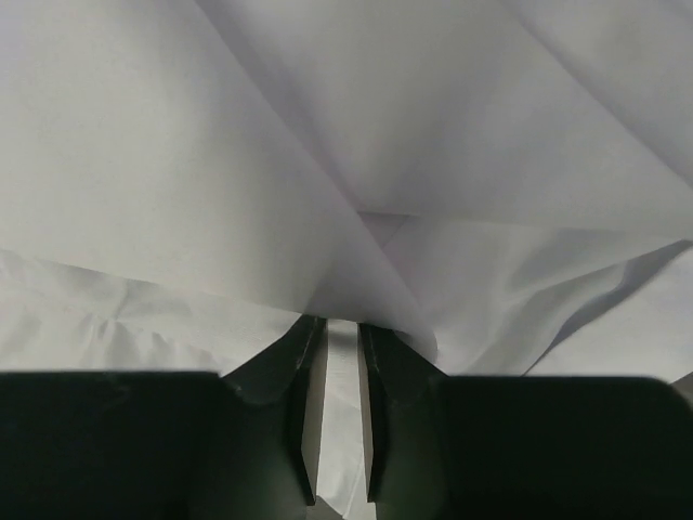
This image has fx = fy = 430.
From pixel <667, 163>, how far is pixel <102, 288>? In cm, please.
About 19.5 centimeters.
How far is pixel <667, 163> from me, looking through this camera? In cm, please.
Depth: 12.2 centimeters.
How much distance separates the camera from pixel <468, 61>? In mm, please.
Close to 113 millimeters.
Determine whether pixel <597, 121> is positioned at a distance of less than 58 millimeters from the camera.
no
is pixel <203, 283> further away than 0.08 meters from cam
yes
